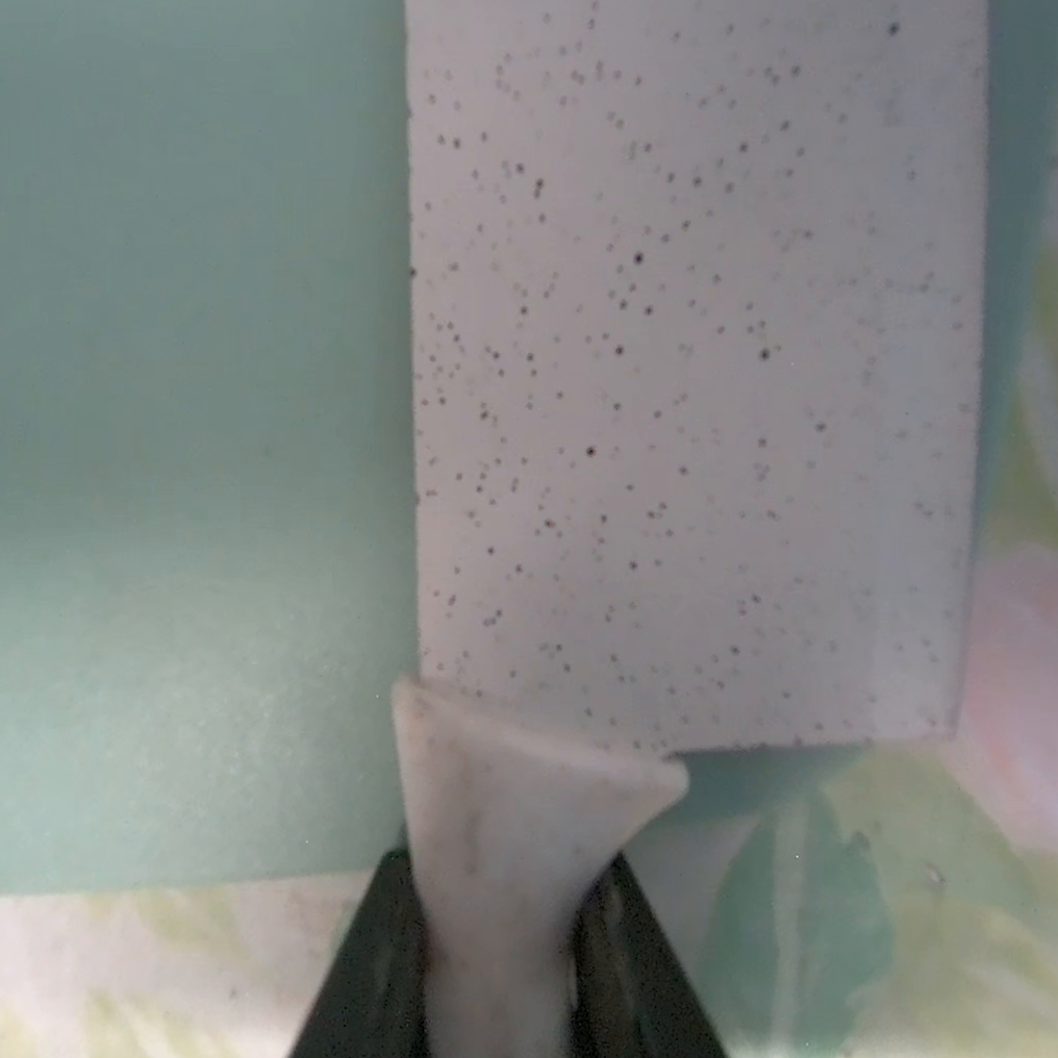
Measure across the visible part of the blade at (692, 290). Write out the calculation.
Physical span: about 7.0 cm
Endpoints: (412, 290), (983, 290)
Apparent span = 983 - 412 = 571 px
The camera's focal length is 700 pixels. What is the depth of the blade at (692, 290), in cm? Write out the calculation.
Distance from the camera = focal length * physical span / apparent span = 700 * 7.0 / 571 = 8.6 cm
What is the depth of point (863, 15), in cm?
8.4
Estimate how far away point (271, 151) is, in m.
0.091
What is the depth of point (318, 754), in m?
0.099
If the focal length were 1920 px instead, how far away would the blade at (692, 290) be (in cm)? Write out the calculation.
Distance from the camera = focal length * physical span / apparent span = 1920 * 7.0 / 571 = 23.5 cm
